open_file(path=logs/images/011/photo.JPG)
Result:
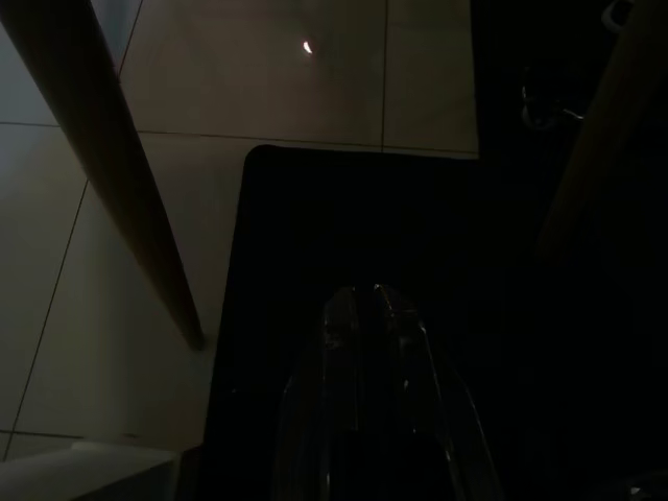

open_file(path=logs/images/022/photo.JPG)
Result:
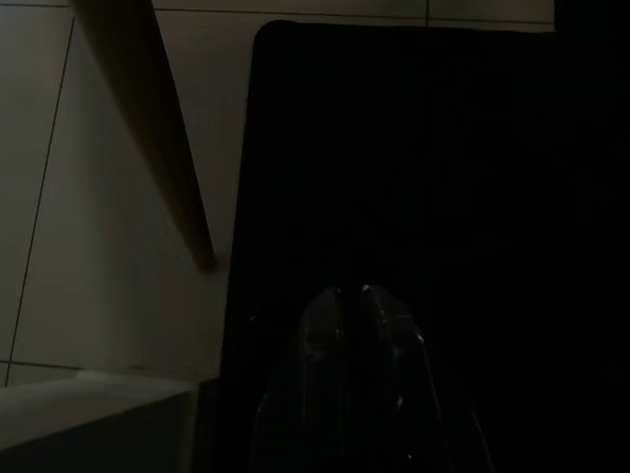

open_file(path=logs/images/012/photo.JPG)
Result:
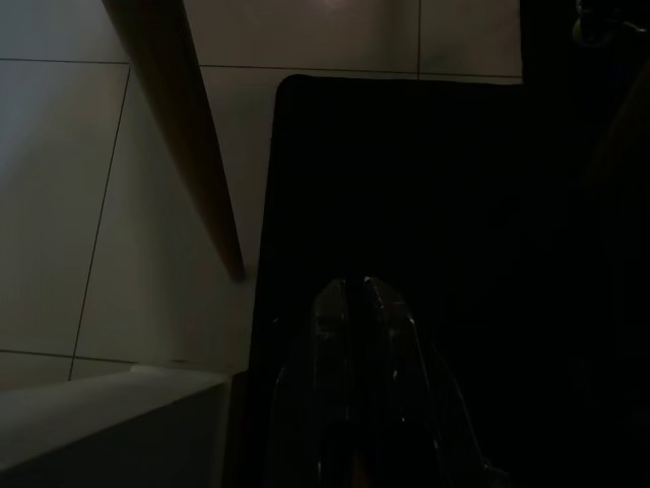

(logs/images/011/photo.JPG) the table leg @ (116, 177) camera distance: 0.336 m
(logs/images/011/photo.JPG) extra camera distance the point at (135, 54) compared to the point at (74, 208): 0.128 m
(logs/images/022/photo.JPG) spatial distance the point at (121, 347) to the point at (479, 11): 0.765 m
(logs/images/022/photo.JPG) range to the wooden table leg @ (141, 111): 0.364 m
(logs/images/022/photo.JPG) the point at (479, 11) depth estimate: 0.813 m
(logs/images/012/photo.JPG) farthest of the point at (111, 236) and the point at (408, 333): The point at (111, 236)
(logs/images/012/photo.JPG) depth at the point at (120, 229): 0.788 m
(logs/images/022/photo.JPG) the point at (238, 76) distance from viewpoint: 0.817 m
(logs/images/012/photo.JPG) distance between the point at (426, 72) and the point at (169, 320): 0.679 m
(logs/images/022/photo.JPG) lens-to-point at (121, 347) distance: 0.732 m
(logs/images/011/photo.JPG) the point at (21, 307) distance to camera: 0.777 m
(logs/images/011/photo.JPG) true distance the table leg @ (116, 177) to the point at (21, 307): 0.621 m
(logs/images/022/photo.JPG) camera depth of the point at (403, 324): 0.084 m
